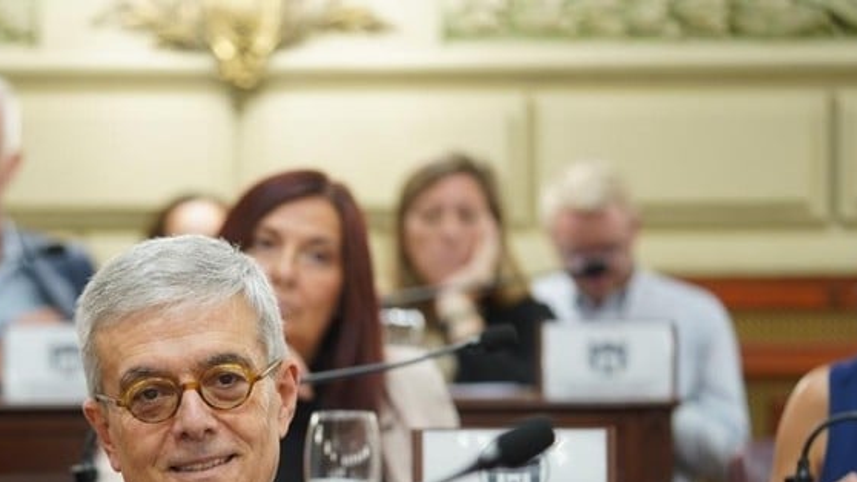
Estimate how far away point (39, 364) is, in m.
10.479
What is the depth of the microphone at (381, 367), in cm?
734.5
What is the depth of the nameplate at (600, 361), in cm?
1012.4
